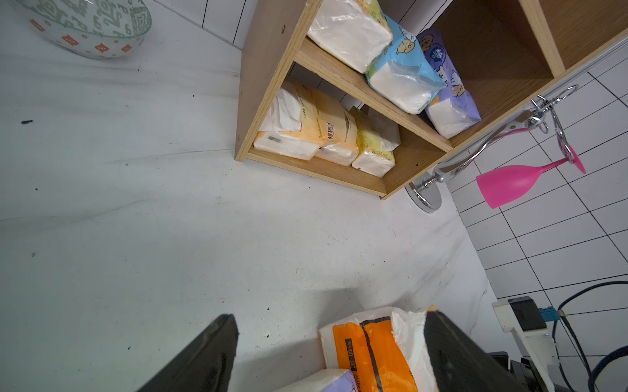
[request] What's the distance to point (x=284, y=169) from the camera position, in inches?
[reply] Depth: 14.2 inches.
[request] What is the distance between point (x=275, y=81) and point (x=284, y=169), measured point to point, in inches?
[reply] Close to 5.9 inches.
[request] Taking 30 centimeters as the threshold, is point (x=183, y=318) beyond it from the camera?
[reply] No.
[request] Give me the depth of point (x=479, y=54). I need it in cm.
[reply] Its depth is about 36.3 centimeters.
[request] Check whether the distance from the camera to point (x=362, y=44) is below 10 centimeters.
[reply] No.
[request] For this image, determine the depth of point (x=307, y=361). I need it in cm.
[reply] I'd estimate 25.1 centimeters.
